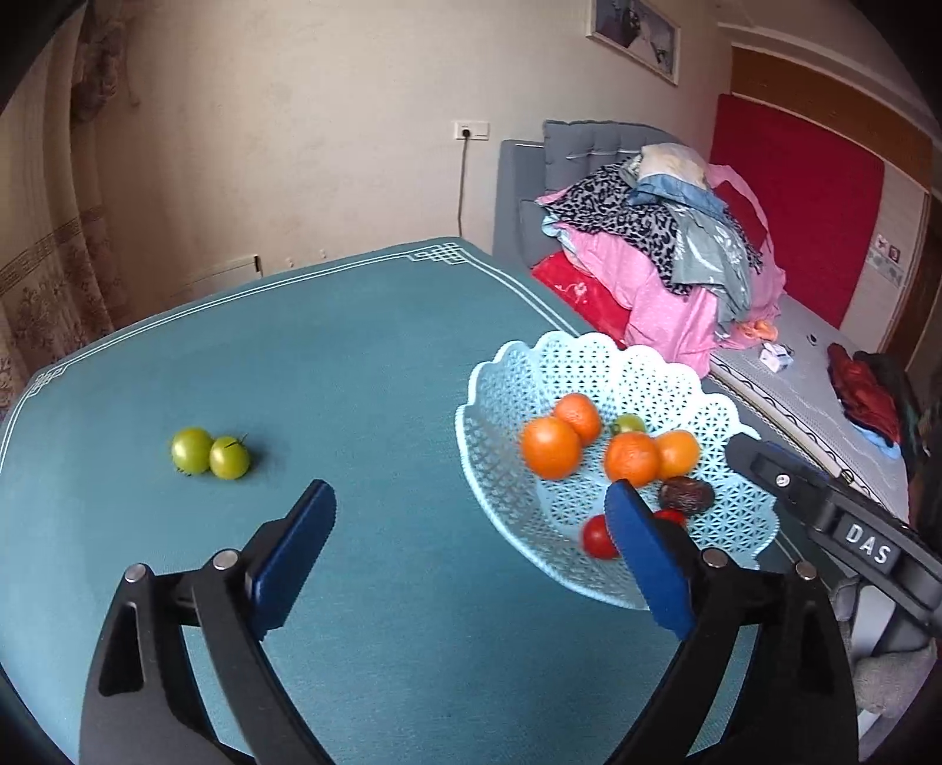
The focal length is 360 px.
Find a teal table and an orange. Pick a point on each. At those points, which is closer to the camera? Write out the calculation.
Teal table: pixel (354, 365), depth ≈ 31.2 cm
Orange: pixel (551, 448), depth ≈ 21.5 cm
Comparison: 21.5 < 31.2
Closer to the camera: orange
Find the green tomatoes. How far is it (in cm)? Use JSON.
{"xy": [216, 453], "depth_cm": 19.8}
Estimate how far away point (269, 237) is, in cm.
116.5
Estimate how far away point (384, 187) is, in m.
1.309
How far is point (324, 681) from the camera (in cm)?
12.9
